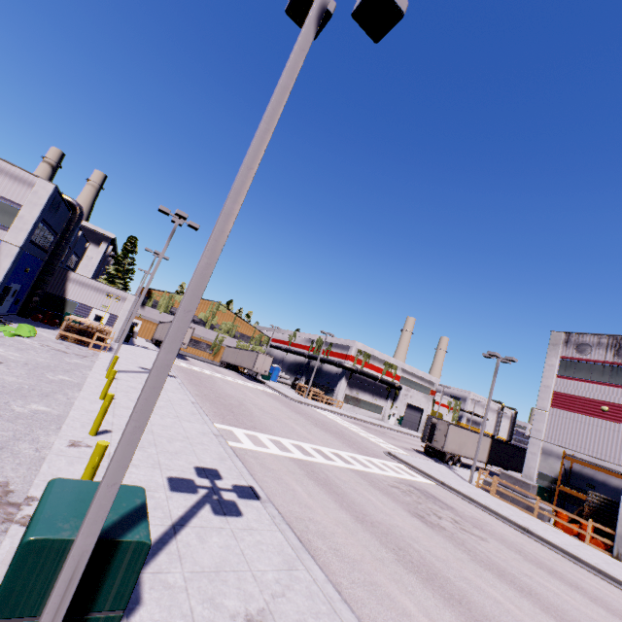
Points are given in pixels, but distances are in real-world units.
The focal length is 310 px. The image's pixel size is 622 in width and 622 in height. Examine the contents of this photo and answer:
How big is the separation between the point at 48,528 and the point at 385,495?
13439 mm

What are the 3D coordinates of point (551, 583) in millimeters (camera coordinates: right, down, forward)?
(8272, 9375, 10695)

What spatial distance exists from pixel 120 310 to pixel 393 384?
4217cm

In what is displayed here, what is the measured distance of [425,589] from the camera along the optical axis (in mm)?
7578

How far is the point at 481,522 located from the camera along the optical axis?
49.4 feet

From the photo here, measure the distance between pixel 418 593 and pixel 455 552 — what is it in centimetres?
411

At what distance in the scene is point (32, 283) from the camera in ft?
90.7

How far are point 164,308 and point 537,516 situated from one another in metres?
52.3

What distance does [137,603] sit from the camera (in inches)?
167

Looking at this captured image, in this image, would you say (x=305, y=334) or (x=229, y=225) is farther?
(x=305, y=334)

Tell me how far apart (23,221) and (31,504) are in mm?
23788

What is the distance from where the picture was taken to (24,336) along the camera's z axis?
733 inches

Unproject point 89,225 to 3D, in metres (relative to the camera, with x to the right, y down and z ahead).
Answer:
(-41.55, -15.98, 58.44)

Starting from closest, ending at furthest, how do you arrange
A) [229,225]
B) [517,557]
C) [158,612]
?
[229,225]
[158,612]
[517,557]

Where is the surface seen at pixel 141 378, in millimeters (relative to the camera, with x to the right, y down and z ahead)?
(-10105, 4025, 18531)

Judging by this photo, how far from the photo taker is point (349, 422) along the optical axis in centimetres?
3703

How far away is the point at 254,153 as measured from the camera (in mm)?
4066

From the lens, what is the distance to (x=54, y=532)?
349 centimetres

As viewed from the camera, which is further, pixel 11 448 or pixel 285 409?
pixel 285 409

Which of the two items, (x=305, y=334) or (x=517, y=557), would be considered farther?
(x=305, y=334)

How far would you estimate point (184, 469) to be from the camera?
8688 millimetres

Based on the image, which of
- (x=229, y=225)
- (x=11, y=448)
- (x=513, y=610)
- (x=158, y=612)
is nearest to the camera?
(x=229, y=225)

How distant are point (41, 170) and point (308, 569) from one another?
3222 inches
